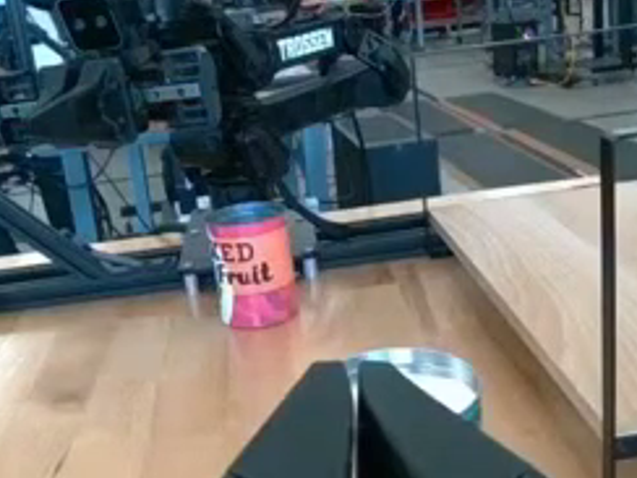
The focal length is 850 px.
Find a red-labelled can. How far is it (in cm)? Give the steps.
Pixel: (251, 223)
Edges: (245, 205), (260, 327)
Size in pixels = √((260 − 245)² + (327 − 205)²) = 123 px
Real size ≈ 9.5 cm
Depth = focal length × real size / size in pixels = 850 × 9.5 / 123 = 65.7 cm
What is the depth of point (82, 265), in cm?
77.0
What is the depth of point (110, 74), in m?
0.57
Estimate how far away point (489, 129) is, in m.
4.07
